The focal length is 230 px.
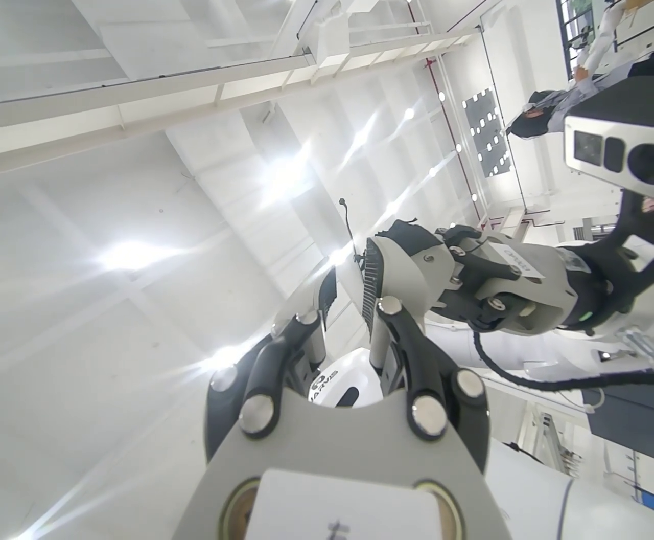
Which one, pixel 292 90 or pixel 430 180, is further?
pixel 430 180

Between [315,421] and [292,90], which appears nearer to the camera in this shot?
[315,421]

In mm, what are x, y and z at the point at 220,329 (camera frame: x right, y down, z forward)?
(-1384, 841, 2498)

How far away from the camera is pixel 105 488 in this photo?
1.787m

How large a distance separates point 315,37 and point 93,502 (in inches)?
185.57

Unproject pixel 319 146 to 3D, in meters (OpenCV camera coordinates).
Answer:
(-0.427, -1.642, 3.514)

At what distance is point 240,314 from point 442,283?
2895mm

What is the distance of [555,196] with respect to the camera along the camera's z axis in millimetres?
5355

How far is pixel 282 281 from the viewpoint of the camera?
114.37 inches

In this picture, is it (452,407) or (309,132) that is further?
(309,132)

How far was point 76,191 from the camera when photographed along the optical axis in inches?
77.32

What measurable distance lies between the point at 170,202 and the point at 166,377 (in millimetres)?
1717

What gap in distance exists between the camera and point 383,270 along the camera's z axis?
0.111 metres

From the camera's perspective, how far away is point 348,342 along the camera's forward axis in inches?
140.29

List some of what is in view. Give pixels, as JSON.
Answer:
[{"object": "zip tie", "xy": [347, 221]}]

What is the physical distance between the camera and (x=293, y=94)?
307.8cm

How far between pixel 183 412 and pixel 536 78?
777.3 centimetres

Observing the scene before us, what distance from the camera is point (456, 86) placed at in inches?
219.63
